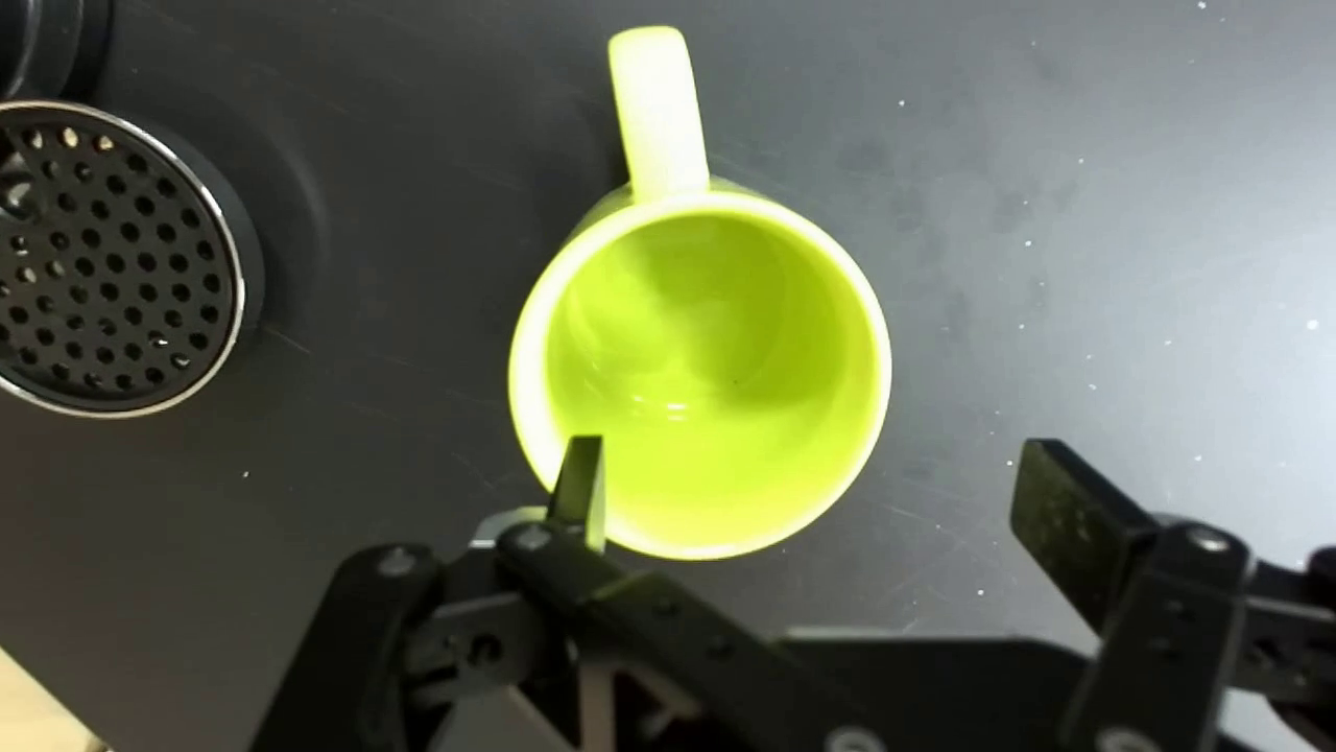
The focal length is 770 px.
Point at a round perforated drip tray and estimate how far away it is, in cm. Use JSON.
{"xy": [115, 260], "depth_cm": 22.4}
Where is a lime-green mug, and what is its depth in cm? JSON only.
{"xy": [693, 346], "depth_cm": 25.6}
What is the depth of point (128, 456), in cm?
27.4
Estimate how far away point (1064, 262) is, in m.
0.263
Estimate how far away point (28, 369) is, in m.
0.231
